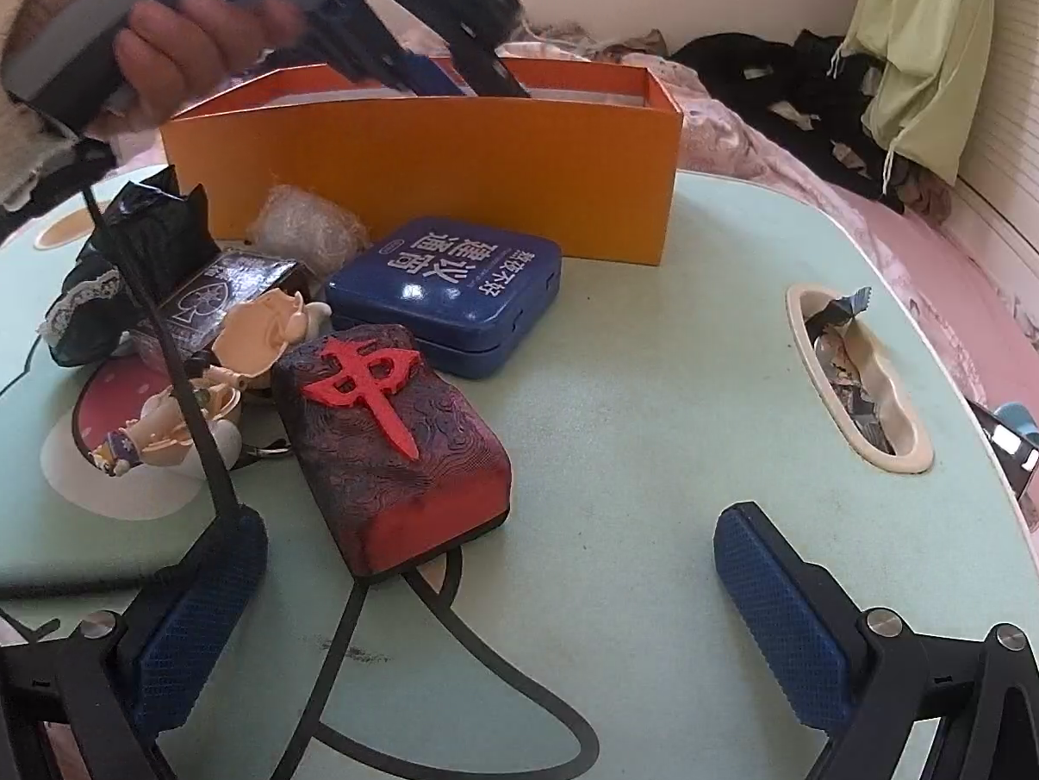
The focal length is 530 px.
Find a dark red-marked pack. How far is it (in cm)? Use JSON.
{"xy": [407, 473], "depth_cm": 10.0}
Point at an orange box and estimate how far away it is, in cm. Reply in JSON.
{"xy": [575, 166], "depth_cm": 19.2}
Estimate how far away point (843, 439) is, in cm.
15.6
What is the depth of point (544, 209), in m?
0.206
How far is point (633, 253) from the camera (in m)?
0.220
